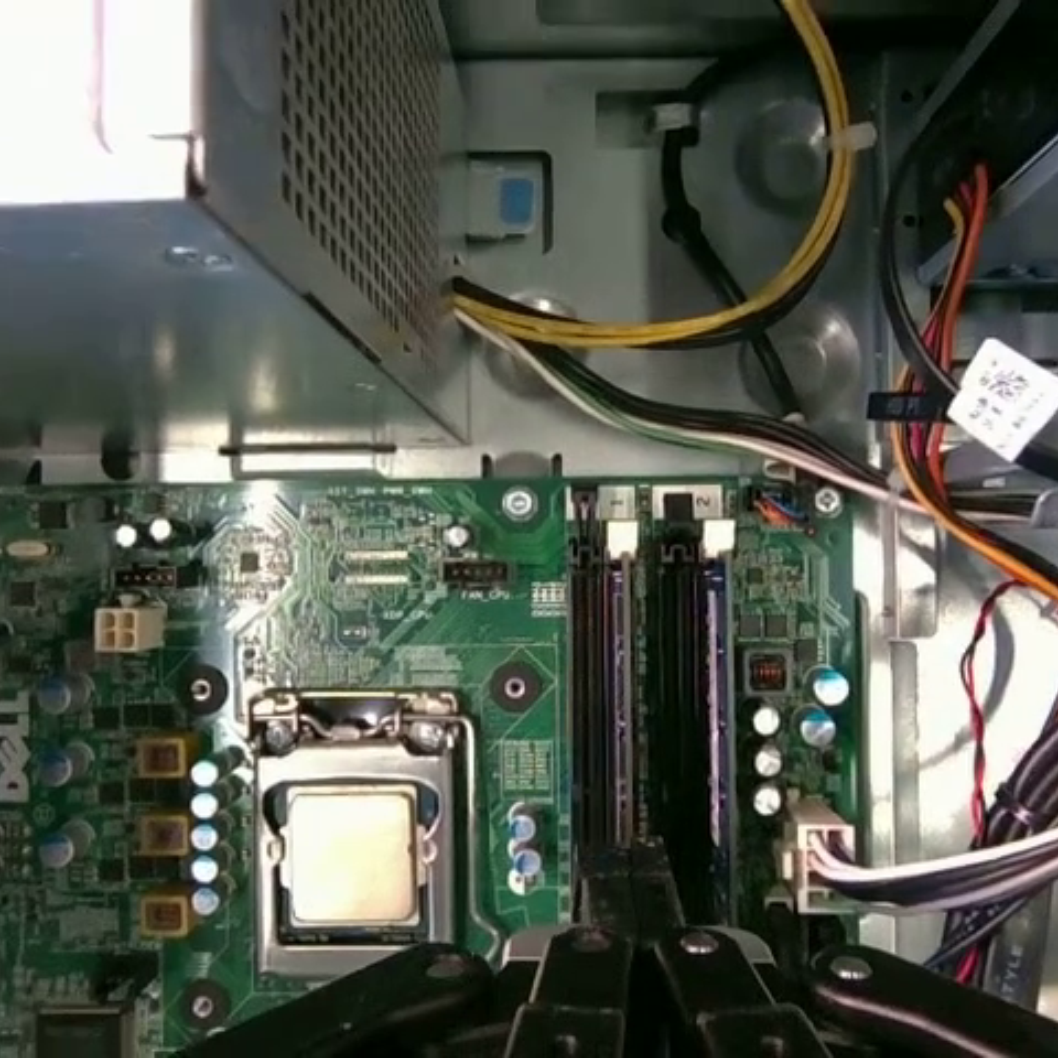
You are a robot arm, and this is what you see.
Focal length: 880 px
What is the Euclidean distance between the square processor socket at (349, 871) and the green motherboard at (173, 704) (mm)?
Best guess: 58 millimetres.
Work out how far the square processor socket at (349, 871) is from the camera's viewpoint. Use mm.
Depth: 200 millimetres.
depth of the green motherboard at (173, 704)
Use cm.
Around 20.6 centimetres.
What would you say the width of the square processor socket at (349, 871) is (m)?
Looks like 0.030 metres.
